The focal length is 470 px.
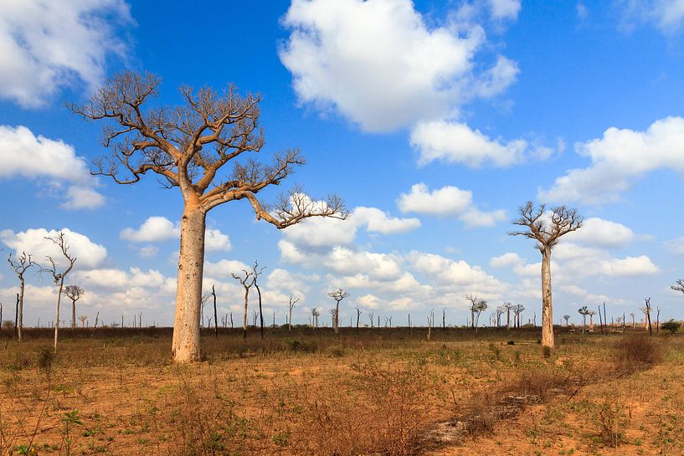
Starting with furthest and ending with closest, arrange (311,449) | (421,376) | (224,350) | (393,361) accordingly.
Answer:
(224,350) → (393,361) → (421,376) → (311,449)

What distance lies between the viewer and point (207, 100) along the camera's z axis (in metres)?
17.3

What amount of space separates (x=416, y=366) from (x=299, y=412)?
29.5 ft

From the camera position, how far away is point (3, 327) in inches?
2516

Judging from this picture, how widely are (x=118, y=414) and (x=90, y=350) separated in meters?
15.6

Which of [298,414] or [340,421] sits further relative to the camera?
[298,414]

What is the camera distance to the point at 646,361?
19.2 m

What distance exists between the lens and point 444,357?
19234mm

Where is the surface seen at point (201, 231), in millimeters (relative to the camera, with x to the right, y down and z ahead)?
(-5032, 120, 16906)

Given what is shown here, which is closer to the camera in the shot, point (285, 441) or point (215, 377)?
point (285, 441)

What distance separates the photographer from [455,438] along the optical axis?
782cm

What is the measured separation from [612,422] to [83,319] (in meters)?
84.8

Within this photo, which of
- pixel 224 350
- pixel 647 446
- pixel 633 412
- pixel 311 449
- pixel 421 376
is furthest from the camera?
pixel 224 350

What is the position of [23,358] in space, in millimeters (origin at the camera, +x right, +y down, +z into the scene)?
(-11088, 4552, 16469)

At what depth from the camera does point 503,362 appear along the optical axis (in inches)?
712

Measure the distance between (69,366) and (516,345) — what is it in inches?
1019

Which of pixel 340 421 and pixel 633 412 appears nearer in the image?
pixel 340 421

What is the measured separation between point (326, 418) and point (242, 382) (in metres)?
5.77

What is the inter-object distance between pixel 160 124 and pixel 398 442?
51.3 feet

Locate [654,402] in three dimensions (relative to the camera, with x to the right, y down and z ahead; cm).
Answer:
(722, 403, 1093)

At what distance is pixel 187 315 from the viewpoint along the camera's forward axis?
1631 centimetres

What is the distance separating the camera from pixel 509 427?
8648 mm

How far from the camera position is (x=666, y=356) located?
71.0ft
